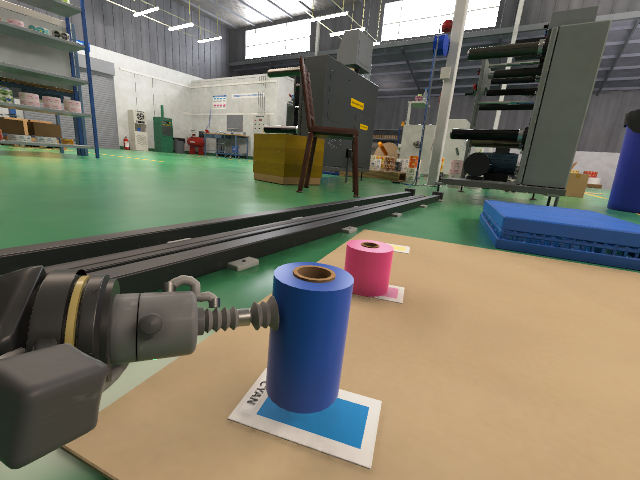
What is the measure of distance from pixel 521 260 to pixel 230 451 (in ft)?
2.748

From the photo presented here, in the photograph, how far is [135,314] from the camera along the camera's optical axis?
6.74 inches

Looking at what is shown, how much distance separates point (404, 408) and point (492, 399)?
0.094 meters

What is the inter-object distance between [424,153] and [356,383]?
5.676 meters

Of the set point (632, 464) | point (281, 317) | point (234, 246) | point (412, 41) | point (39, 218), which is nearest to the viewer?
point (281, 317)

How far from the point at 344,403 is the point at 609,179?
14.500 m

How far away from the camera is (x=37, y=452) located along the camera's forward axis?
0.288ft

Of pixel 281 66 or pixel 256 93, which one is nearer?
pixel 256 93

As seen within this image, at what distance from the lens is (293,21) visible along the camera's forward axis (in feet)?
40.398

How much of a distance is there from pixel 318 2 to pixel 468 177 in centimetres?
1173.8

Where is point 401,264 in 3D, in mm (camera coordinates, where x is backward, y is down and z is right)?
(-699, 55, 184)

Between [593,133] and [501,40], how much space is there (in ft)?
16.286

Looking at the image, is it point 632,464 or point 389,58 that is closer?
point 632,464

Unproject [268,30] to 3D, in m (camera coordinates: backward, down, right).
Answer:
(-13.067, -8.846, -2.174)

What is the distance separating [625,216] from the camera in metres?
2.155

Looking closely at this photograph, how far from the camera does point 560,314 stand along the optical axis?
0.508m

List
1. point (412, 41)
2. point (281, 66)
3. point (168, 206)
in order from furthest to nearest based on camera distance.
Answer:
point (281, 66), point (412, 41), point (168, 206)

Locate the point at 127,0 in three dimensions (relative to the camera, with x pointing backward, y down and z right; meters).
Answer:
(-10.561, -8.173, -6.569)

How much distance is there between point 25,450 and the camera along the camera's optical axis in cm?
8.5

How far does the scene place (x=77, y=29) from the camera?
9607 mm

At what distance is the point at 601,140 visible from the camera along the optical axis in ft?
34.705

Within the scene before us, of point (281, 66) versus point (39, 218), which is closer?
point (39, 218)

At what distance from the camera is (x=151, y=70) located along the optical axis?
38.218ft
